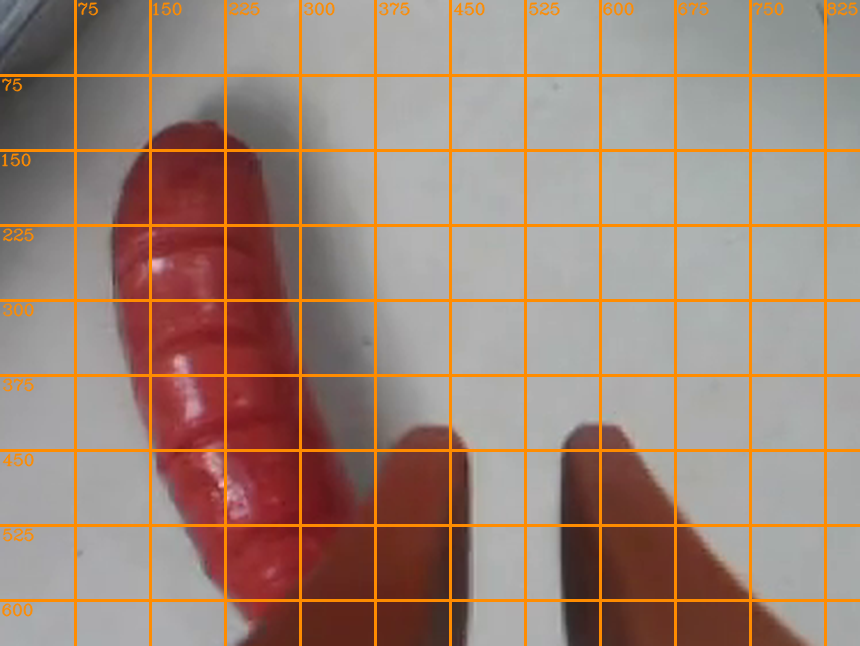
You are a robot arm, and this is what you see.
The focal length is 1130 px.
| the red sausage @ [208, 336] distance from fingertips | 0.08m |
